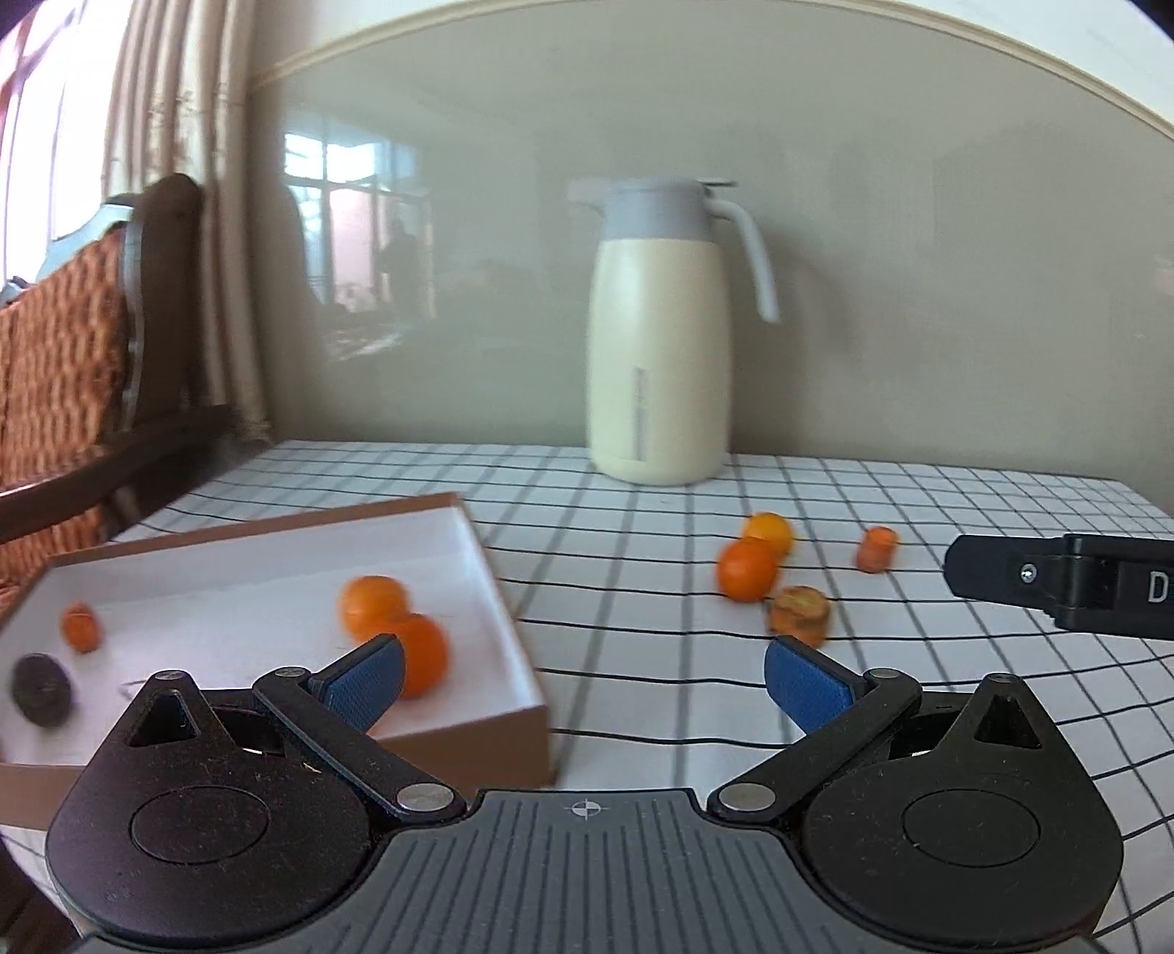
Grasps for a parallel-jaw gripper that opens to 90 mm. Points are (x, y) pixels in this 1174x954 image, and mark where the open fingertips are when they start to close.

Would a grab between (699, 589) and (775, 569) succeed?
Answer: Yes

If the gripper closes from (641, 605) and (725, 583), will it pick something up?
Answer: No

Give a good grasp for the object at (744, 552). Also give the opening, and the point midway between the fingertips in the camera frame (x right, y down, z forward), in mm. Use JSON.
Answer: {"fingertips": [[685, 591], [803, 578]], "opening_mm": 77, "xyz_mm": [95, 46, 315]}

